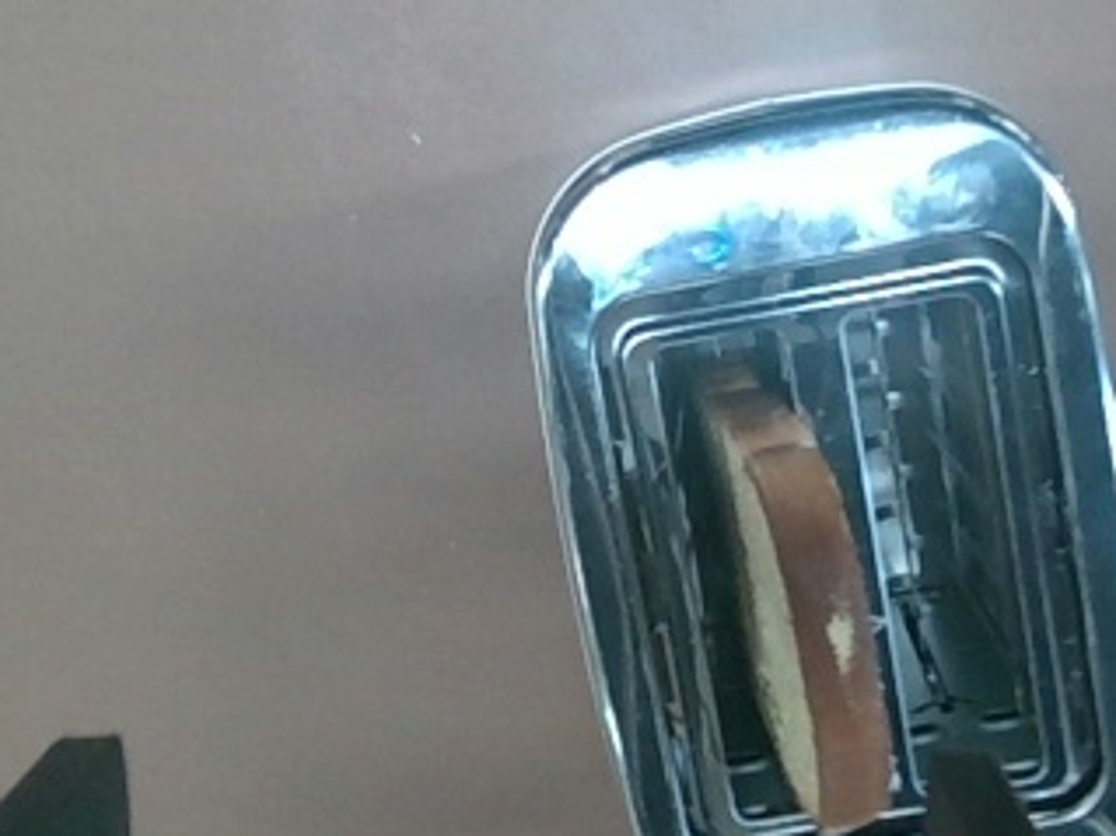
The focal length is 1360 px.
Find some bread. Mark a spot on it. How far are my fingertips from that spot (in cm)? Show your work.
Where the fingertips would meet: pixel (542, 778), depth ≈ 16.4 cm
Bread: pixel (813, 648), depth ≈ 32.2 cm
Ahead = object depth - fingertip depth = 32.2 - 16.4 = 15.8 cm
Right of the fingertips ≈ 5.4 cm
Down from the fingertips ≈ 2.7 cm
Distance = √(ahead² + right² + down²) = √(15.8² + 5.4² + 2.7²) = 16.9 cm
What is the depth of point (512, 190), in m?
0.546
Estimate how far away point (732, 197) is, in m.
0.361
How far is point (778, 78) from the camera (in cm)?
53.8
